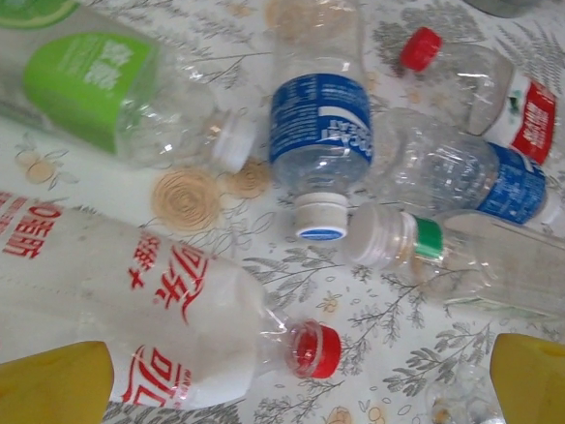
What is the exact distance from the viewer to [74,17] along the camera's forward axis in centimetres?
17.8

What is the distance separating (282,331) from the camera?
22.6 cm

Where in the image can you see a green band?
[429, 238]

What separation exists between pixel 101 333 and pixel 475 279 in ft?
0.673

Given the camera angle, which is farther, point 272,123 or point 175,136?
point 272,123

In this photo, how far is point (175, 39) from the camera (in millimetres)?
258

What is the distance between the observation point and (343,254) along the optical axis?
0.841 ft

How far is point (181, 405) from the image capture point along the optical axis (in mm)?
162

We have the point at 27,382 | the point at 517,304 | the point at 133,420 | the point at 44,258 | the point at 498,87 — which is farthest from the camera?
the point at 498,87

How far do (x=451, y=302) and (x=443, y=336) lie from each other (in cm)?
3.5

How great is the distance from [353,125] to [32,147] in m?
0.176

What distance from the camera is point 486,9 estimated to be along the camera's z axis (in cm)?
40.1

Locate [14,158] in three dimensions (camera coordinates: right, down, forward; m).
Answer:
(-0.142, -0.028, 0.202)

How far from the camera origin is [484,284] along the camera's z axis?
0.225 m

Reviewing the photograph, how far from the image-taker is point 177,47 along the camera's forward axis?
0.256 metres

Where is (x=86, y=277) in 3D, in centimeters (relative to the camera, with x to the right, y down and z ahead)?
(-8.2, 2.7, 15.8)

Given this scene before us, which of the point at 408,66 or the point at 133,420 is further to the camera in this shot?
the point at 408,66

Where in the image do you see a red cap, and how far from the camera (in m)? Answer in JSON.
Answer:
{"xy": [323, 350], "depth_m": 0.199}

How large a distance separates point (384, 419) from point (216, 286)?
0.473 ft

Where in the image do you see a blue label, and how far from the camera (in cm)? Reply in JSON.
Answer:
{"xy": [320, 122], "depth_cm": 20.5}
